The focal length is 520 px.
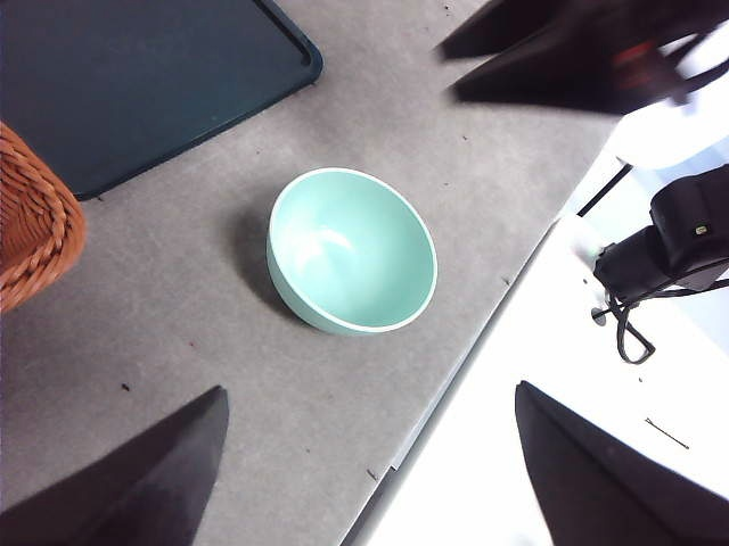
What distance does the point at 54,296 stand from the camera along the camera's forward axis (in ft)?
0.962

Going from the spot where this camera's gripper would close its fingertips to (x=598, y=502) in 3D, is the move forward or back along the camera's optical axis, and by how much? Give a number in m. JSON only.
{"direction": "back", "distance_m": 0.039}

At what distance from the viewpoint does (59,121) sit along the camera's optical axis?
33.4 centimetres

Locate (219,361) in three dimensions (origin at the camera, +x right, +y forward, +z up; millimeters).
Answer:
(-95, 321, -54)

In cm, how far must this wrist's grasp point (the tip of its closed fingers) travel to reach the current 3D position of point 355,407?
23.6

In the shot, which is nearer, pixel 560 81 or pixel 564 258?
pixel 560 81

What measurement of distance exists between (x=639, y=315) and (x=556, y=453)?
50.4cm

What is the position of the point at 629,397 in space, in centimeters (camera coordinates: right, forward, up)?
(23.7, 48.1, -11.5)

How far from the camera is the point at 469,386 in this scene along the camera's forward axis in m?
0.404

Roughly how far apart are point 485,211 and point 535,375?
0.533ft

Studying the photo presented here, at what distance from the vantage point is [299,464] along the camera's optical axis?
317 millimetres

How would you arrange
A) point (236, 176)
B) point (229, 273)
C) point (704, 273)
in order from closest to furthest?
point (229, 273), point (236, 176), point (704, 273)

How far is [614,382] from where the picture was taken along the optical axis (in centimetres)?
48.1

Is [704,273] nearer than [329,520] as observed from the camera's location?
No

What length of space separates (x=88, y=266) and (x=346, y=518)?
0.217 meters

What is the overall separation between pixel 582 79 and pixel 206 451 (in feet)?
0.664

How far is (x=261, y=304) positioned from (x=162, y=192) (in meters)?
0.101

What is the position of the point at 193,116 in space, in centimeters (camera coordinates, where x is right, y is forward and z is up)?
(-13.3, 38.3, 11.6)

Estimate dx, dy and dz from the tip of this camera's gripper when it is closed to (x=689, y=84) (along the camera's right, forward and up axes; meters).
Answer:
(0.130, 0.092, 0.108)

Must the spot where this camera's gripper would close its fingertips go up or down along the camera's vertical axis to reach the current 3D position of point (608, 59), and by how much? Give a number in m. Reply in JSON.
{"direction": "up", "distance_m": 0.117}

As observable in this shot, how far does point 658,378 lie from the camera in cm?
51.3

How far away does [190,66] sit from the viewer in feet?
1.321

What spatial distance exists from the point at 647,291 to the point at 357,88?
33.6 cm

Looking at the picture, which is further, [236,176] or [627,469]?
[236,176]

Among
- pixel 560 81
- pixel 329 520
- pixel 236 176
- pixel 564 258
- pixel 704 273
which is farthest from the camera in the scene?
pixel 564 258

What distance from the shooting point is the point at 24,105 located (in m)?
0.328

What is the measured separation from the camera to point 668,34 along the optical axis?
0.208 metres
